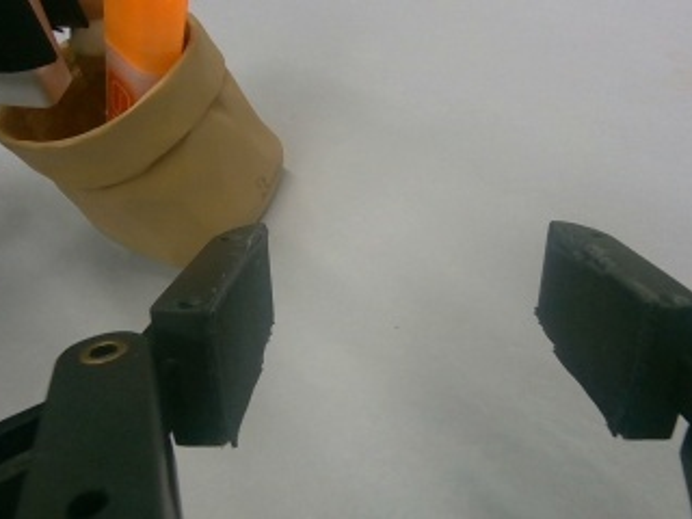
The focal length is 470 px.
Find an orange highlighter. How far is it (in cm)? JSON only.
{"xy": [143, 22], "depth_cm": 14.0}
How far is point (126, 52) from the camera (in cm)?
14.6
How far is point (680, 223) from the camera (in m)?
0.170
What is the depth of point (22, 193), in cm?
25.7
